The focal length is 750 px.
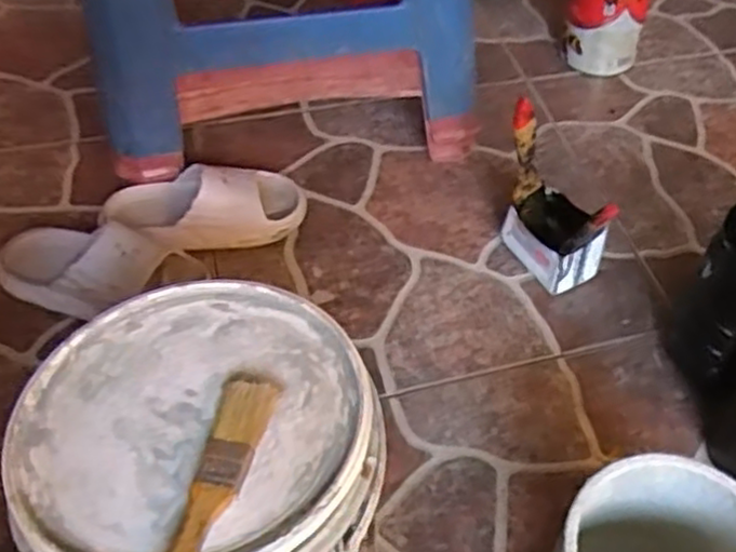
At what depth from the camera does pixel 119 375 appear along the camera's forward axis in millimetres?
430

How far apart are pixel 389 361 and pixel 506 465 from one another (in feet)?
0.455

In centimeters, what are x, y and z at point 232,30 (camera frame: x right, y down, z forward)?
(-11.7, -21.7, 69.0)

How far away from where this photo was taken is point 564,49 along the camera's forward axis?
0.988 meters

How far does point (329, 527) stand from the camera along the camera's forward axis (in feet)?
1.205

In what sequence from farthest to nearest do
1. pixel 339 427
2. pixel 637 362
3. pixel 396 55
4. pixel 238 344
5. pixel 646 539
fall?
pixel 396 55, pixel 637 362, pixel 646 539, pixel 238 344, pixel 339 427

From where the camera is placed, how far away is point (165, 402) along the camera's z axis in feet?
1.366

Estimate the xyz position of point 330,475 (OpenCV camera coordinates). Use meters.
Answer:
(-0.018, 0.099, 0.377)

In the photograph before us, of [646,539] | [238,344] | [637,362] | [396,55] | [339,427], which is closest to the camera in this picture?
[339,427]

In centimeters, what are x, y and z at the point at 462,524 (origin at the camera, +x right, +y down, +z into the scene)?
(7.1, 18.5, 55.6)

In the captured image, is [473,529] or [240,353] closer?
[240,353]

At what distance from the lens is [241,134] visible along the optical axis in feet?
2.971

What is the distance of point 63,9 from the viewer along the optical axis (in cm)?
106.8

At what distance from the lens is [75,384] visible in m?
0.426

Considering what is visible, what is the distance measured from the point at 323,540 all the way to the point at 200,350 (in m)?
0.133

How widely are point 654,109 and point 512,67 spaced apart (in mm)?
203

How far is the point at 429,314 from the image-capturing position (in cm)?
69.0

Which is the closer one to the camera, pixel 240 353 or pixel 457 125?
pixel 240 353

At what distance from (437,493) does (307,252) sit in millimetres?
282

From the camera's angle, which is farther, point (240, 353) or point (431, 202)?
point (431, 202)

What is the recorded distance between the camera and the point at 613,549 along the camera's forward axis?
20.43 inches

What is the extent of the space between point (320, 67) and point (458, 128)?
16.4 cm

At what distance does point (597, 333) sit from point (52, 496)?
467mm
